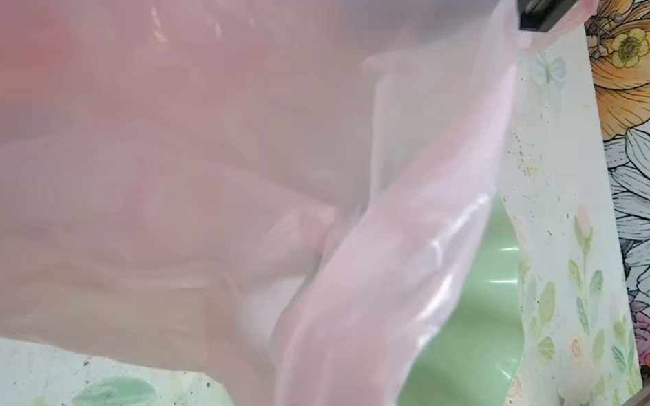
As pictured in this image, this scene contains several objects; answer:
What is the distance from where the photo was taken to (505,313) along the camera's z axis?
0.373 meters

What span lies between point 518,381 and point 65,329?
1.364 feet

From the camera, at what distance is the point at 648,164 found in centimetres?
72.7

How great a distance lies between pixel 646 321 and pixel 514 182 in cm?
41.9

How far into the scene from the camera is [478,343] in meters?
0.368

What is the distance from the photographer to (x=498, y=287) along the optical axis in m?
0.378

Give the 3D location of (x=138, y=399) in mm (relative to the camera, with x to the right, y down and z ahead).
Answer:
(-93, 90, 251)

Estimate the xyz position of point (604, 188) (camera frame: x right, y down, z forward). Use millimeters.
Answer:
(423, -24, 689)

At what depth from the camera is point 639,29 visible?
0.727 m

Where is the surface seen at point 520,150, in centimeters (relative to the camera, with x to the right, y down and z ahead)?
(23.0, -6.0, 53.5)

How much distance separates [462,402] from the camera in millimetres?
345

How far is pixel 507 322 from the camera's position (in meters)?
0.370

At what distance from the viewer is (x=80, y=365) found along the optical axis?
236mm

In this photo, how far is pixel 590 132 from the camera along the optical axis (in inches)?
26.90
